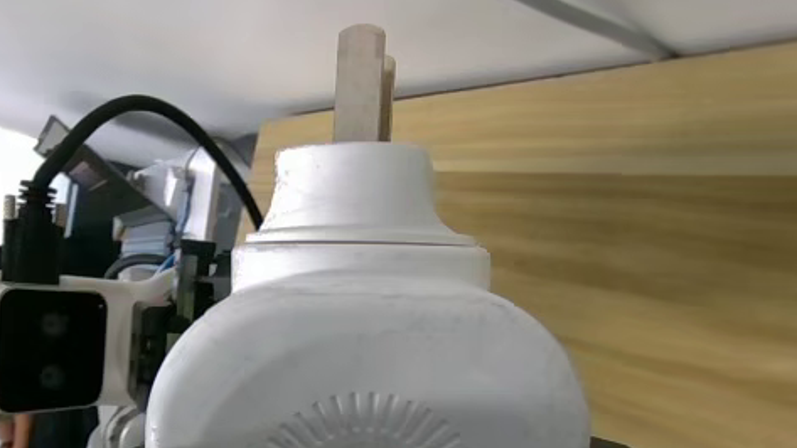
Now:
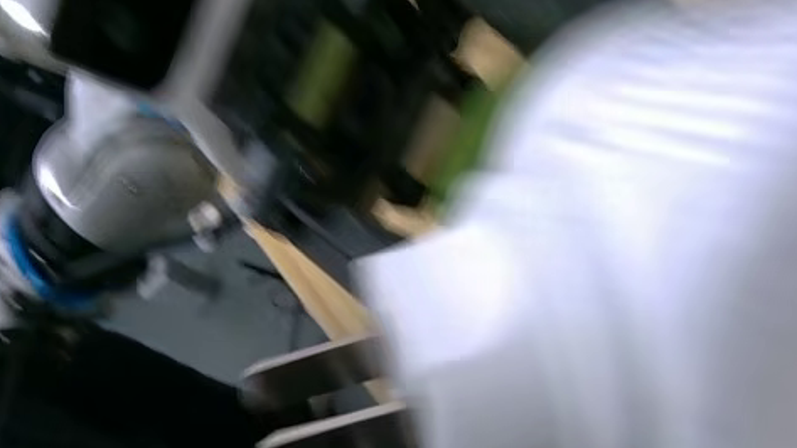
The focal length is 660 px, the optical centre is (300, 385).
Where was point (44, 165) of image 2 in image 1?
out of view
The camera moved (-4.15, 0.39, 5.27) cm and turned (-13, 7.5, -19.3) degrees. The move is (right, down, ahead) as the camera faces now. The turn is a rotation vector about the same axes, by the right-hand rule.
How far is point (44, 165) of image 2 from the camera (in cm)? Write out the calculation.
Match in image 1: out of view, so can't triangulate
Estimated depth ≈ 25.4 cm
